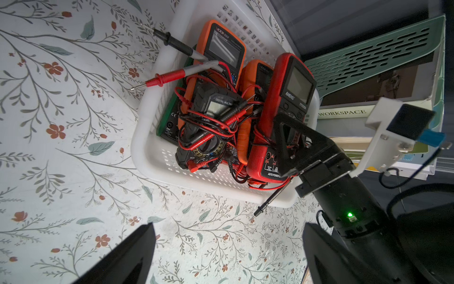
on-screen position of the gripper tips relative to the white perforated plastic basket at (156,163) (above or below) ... Below.
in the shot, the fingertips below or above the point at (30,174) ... Below.
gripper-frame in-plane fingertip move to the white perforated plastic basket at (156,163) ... 8.6 centimeters left, 2.4 centimeters down.
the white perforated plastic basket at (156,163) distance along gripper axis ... 10.3 centimeters.
